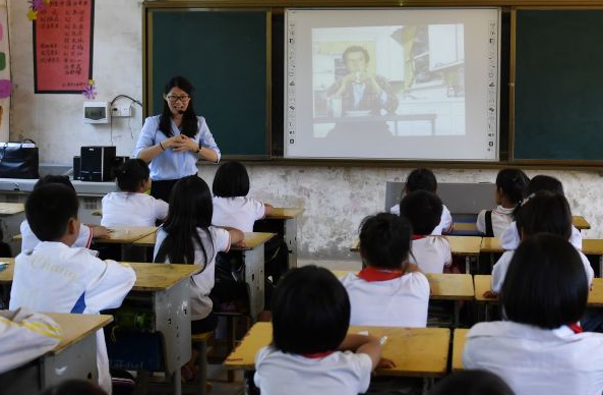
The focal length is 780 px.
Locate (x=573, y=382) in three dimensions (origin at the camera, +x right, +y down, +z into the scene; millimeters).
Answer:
(569, 387, 1620)

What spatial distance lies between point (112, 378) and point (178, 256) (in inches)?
20.7

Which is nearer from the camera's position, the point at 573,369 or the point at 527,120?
the point at 573,369

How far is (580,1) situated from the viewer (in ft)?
17.6

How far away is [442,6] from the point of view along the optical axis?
560 centimetres

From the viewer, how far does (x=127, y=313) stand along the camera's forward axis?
275 centimetres

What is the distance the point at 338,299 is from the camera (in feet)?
5.53

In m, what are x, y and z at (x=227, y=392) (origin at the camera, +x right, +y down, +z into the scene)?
(-0.32, 0.86, 3.54)

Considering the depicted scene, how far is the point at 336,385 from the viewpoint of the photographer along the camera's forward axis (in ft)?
5.57

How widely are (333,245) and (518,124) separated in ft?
5.56

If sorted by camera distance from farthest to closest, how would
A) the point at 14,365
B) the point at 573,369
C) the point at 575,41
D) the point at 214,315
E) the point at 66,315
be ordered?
the point at 575,41
the point at 214,315
the point at 66,315
the point at 14,365
the point at 573,369

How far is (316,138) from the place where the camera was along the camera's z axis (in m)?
5.99

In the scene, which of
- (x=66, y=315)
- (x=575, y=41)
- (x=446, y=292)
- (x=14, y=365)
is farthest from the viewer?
(x=575, y=41)

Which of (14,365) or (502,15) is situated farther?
(502,15)

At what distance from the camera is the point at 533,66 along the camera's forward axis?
5532 mm

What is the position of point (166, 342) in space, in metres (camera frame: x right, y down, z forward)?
(-0.46, 0.49, 2.75)

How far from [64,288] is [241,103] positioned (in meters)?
3.74

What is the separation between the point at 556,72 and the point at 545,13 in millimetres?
434

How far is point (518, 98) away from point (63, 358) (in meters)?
4.25

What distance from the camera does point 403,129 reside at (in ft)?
19.2

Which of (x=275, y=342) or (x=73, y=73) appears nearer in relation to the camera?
(x=275, y=342)

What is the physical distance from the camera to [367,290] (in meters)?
2.38

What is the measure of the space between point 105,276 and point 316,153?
12.0 feet
